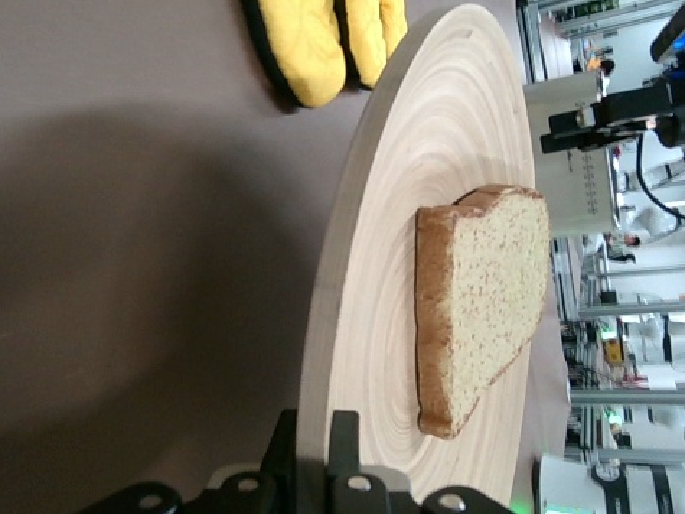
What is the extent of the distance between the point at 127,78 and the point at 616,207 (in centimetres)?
78.4

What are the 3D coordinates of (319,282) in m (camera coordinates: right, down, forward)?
(-0.006, 0.006, 0.135)

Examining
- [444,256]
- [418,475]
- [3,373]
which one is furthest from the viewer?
[418,475]

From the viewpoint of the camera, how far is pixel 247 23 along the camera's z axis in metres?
0.306

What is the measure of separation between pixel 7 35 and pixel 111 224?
0.070 metres

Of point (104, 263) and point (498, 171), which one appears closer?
point (104, 263)

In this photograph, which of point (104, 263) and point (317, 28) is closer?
point (104, 263)

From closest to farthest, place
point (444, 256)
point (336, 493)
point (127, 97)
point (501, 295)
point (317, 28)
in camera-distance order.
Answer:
point (336, 493) → point (127, 97) → point (444, 256) → point (501, 295) → point (317, 28)

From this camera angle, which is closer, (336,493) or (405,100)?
(336,493)

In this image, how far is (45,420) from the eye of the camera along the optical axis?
180mm

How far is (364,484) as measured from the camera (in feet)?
0.391

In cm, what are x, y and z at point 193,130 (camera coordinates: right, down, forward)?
(-6.8, -5.8, 25.8)

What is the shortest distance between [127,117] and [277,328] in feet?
0.437

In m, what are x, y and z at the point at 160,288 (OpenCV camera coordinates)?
(-0.074, 0.013, 0.230)

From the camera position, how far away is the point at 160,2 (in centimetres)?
24.7

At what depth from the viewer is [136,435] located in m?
0.211

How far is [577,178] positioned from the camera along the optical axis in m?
0.829

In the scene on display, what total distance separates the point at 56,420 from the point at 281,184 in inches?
7.01

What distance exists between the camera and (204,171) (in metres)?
0.262

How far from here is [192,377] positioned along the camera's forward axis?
241 millimetres

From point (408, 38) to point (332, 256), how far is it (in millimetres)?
90

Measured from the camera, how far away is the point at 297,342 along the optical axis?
1.047ft

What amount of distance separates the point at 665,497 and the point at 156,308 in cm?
98.9
